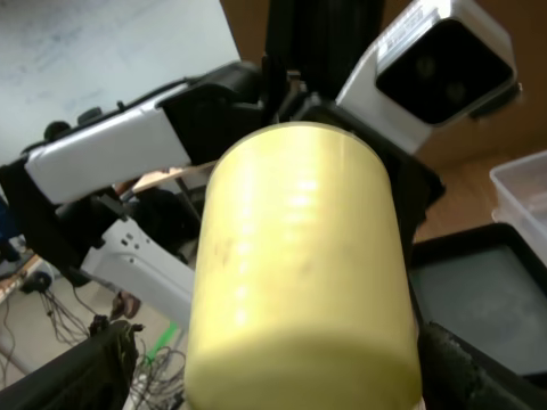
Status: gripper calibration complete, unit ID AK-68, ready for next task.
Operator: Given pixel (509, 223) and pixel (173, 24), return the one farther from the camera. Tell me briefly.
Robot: Of the pair pixel (509, 223) and pixel (173, 24), the one farther out is pixel (173, 24).
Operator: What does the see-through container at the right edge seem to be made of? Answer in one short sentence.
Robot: It seems to be made of clear plastic.
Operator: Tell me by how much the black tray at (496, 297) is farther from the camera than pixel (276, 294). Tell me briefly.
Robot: Compared with pixel (276, 294), the black tray at (496, 297) is farther from the lens by 45.8 centimetres.
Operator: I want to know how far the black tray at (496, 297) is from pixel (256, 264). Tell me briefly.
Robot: The distance of the black tray at (496, 297) from pixel (256, 264) is about 57.4 centimetres.
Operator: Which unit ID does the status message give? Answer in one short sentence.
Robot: The unit ID is AK-68.
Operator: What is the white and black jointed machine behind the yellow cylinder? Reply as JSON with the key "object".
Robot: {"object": "robot arm"}
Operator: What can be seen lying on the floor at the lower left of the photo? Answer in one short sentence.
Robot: Tangled cables are lying on the floor.
